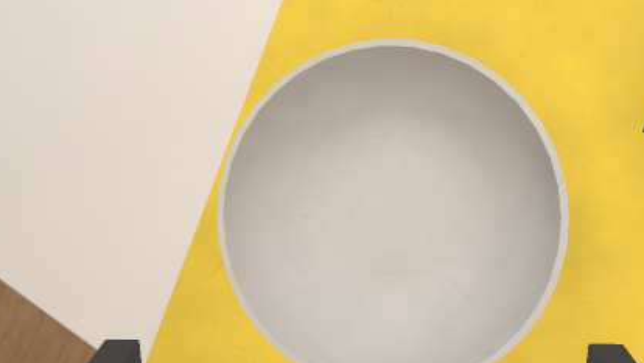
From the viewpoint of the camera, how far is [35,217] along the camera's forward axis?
37.5 cm

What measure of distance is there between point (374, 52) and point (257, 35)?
0.082 meters

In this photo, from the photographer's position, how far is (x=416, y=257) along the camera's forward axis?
0.314m

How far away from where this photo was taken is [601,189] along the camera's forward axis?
0.972 ft

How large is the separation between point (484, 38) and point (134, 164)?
193 mm

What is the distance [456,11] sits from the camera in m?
0.315

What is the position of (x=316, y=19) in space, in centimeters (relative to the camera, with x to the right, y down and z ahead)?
(-0.2, -8.1, 33.3)

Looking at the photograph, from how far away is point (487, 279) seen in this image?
29.7 cm

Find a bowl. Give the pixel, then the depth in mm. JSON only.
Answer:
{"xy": [392, 217], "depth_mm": 318}

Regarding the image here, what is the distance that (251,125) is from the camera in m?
0.295

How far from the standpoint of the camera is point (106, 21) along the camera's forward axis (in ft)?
1.197

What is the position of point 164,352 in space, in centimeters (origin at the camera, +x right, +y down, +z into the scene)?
(-8.4, 9.1, 35.3)

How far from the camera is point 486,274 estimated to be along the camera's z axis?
298mm
